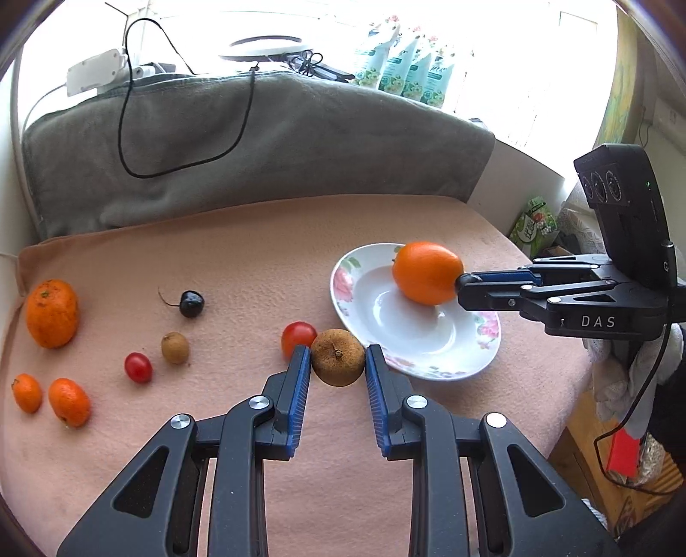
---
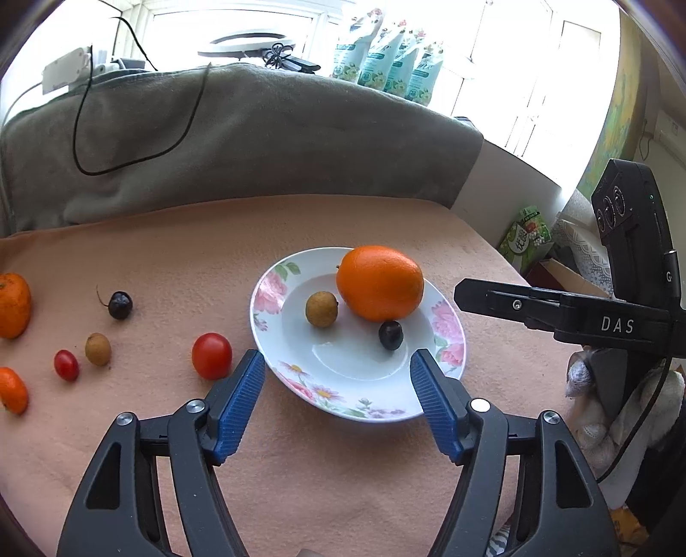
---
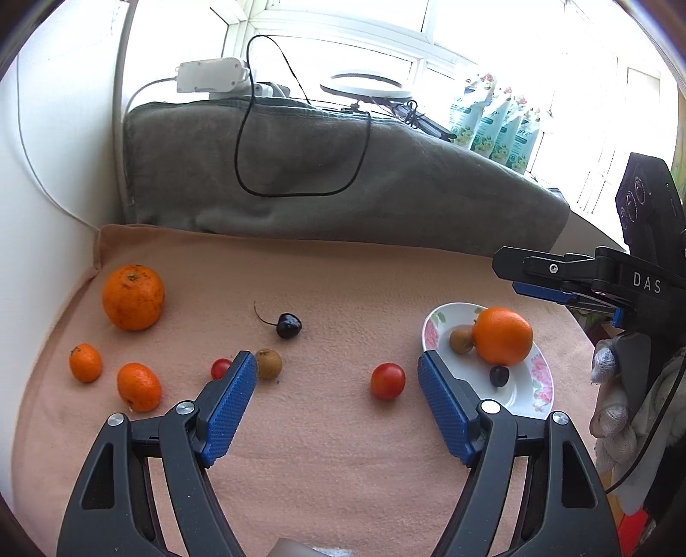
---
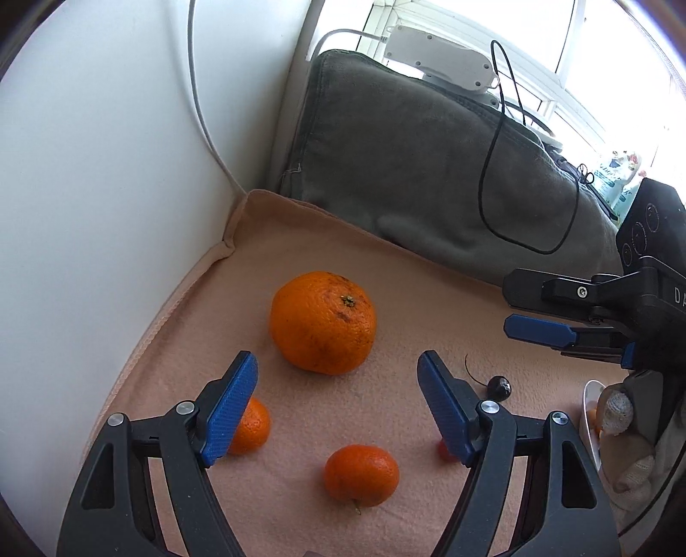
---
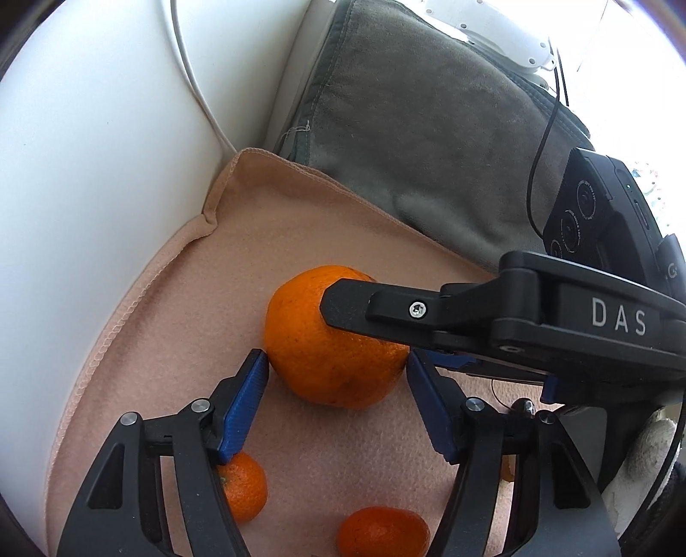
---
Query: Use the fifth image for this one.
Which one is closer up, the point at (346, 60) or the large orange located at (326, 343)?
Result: The large orange located at (326, 343) is closest.
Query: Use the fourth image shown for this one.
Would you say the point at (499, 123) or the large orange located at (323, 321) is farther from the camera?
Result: I'd go with the point at (499, 123).
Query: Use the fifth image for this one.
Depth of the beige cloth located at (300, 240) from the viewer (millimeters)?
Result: Roughly 191 millimetres.
